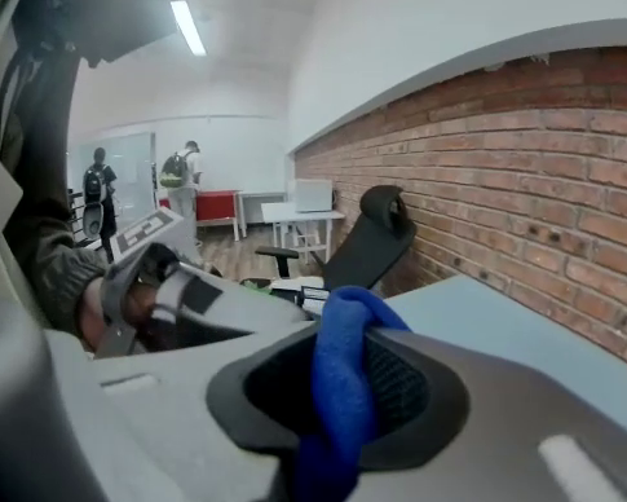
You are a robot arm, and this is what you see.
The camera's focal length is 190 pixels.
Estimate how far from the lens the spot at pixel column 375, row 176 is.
100 centimetres.
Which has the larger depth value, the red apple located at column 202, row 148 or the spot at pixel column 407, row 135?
No red apple in this image.
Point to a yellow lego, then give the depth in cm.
Not in this picture.
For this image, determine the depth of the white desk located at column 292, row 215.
154 centimetres.
